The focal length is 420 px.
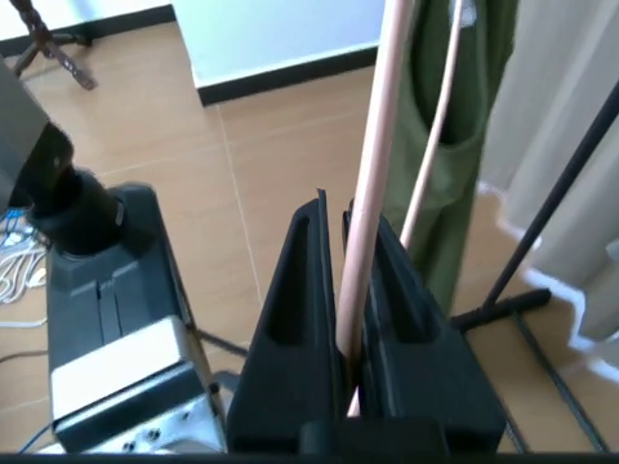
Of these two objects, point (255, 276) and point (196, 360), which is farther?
point (255, 276)

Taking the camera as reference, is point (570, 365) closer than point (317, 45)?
Yes

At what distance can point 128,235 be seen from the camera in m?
0.50

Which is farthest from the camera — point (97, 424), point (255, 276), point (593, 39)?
point (255, 276)

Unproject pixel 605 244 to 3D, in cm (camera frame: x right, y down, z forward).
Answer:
(72.0, 3.0, 101.0)

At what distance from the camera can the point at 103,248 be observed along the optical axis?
48.8 centimetres

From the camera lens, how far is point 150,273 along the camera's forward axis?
0.47 m

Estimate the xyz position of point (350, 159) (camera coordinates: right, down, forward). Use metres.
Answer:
(0.156, -0.276, 1.599)

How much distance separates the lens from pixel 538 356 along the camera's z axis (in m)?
1.08

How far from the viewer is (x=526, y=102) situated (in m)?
1.04

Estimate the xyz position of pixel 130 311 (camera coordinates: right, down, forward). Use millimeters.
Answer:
(-192, 86, 449)

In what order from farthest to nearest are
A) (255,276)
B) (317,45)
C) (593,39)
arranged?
(317,45)
(255,276)
(593,39)

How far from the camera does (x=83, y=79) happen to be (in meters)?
2.09

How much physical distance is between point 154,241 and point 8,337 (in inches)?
43.09

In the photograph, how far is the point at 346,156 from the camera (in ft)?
5.27

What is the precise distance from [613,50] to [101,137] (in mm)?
1868

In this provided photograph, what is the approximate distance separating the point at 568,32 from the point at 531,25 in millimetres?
166

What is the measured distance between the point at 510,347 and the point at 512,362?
41 millimetres

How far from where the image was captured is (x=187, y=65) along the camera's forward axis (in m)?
2.12

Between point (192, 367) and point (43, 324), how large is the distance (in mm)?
1116

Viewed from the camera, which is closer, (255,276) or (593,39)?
(593,39)

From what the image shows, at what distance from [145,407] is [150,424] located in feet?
0.06

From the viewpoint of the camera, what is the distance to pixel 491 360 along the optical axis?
43.73 inches
